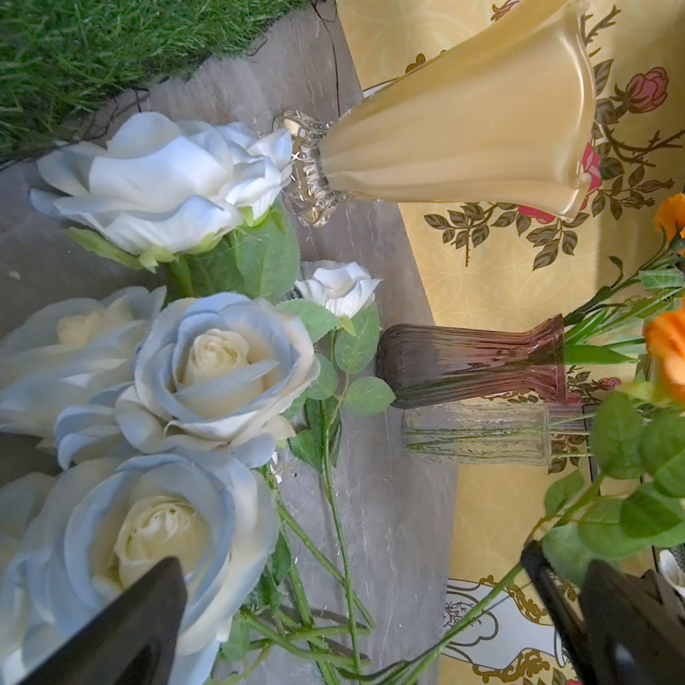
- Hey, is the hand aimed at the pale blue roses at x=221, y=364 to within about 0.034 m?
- No.
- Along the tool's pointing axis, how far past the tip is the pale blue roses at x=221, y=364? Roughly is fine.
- Around 0.08 m.
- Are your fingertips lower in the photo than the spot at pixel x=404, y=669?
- No.
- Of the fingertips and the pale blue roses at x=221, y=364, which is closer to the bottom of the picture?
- The fingertips.
